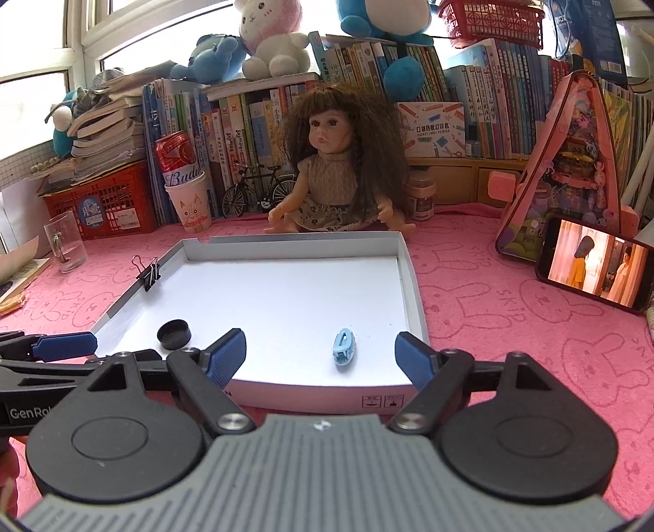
[request] Looking at this photo, what's the depth of the spot at [543, 97]?
[a] 12.1 cm
[b] 27.3 cm
[c] 41.0 cm
[d] 18.2 cm
[reply] c
[request] what's the real distance the spot at [371, 316] to the spot at [283, 224]
[a] 39.1 cm
[b] 21.5 cm
[c] 70.8 cm
[d] 128.5 cm
[reply] b
[request] How far is the spot at [371, 316] from me, looking through this camera?
[a] 110.3 cm
[b] 55.7 cm
[c] 14.2 cm
[d] 28.1 cm
[reply] d
[request] Where along the depth axis is the spot at [200, 78], counting from the camera?
[a] 49.2 cm
[b] 90.9 cm
[c] 14.4 cm
[d] 26.6 cm
[reply] a
